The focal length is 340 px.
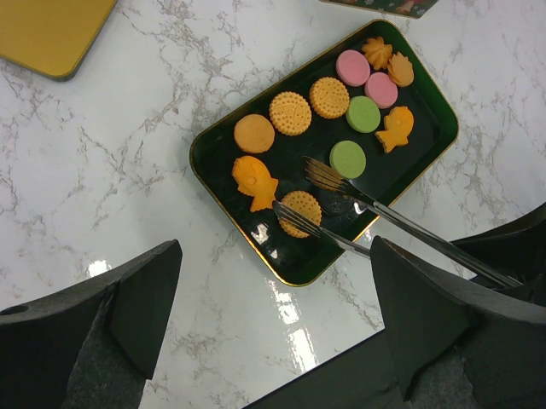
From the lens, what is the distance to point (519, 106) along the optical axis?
50.5 centimetres

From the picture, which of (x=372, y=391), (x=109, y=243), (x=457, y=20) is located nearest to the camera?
(x=109, y=243)

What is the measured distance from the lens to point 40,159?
0.946 feet

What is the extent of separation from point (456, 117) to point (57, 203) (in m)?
0.456

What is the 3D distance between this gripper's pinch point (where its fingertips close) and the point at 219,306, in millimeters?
199

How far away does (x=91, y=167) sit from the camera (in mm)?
301

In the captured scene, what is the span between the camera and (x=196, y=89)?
1.122 feet

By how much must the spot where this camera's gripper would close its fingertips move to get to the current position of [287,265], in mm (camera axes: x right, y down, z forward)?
(12, 43, 198)

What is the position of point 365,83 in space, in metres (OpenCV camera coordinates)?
(0.106, -0.148, 0.402)

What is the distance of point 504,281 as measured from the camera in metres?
0.269

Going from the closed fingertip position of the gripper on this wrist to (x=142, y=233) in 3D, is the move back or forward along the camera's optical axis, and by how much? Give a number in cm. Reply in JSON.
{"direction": "forward", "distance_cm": 15.9}

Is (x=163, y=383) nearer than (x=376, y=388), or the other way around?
(x=163, y=383)

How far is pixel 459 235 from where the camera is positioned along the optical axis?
0.434 m

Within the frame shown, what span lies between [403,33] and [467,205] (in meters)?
0.247

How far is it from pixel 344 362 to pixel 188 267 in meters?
0.194

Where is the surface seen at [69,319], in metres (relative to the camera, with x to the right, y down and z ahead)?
(-0.044, 0.024, 0.070)

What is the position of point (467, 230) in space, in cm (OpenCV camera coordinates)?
(25.2, 3.3, 44.0)

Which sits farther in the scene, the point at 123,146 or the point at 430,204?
the point at 430,204

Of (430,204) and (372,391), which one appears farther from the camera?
(430,204)

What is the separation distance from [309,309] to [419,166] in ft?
0.718

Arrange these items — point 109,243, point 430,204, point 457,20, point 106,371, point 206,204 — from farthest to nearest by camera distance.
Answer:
point 457,20
point 430,204
point 206,204
point 109,243
point 106,371

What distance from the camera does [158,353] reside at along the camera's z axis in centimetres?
12.2

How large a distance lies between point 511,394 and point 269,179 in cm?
28.4

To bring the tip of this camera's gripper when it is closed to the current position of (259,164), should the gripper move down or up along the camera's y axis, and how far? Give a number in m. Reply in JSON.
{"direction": "up", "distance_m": 0.060}

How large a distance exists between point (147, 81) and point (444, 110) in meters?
0.358

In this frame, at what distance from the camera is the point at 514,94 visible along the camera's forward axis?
0.505m

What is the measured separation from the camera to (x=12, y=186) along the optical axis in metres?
0.279
